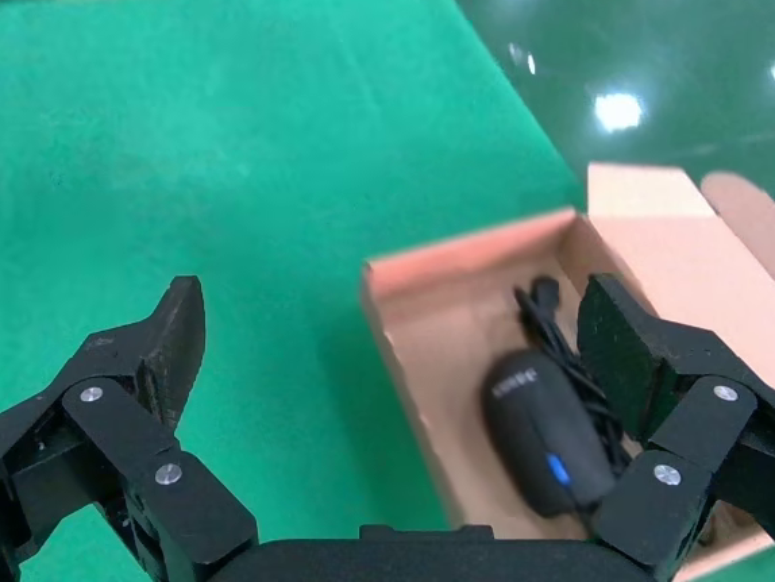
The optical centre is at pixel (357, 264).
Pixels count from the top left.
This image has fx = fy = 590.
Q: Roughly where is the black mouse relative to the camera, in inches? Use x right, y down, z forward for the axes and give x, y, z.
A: (4.3, 3.8, 14.1)
